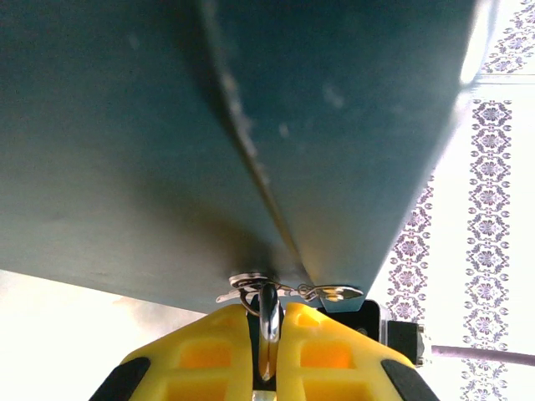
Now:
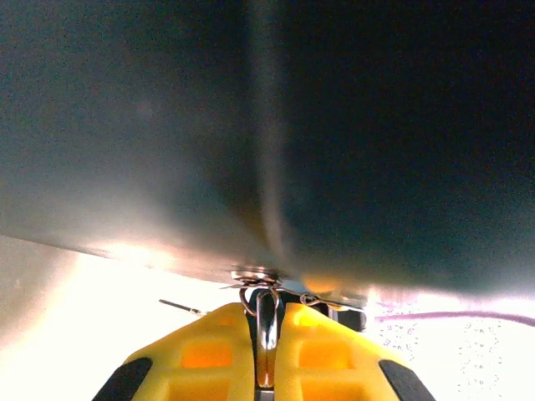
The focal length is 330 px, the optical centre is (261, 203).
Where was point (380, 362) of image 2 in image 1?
on the gripper
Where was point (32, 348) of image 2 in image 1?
[43, 322]
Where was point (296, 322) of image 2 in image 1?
moved
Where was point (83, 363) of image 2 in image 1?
[87, 332]
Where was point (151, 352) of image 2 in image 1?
on the gripper
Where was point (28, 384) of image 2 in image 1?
[44, 348]
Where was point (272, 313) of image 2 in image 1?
on the gripper
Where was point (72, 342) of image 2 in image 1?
[75, 316]
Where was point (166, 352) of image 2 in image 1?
on the gripper
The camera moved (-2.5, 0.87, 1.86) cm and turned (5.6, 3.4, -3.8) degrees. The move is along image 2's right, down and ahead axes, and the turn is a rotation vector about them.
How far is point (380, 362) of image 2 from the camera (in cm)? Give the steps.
Same point in image 1: it moves with the camera, so can't triangulate
Depth by eye ≈ 6.2 cm
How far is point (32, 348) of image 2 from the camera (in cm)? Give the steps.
Same point in image 1: (43, 322)
Lens distortion: small
Corrected for the turn = (43, 322) rotated by (-5.6, -3.4, 3.8) degrees = (-5, 349)
Parallax in x = -5 - 32 = -37 px
Pixels from centre = -5 - 261 = -266 px
Depth = (focal length × move right - pixels from centre × move ahead) / parallax = (330 × (-2.5) - (-266) × 1.86) / (-37) = (-825 - (-494.76)) / (-37) = -330.24 / (-37) = 8.9 cm
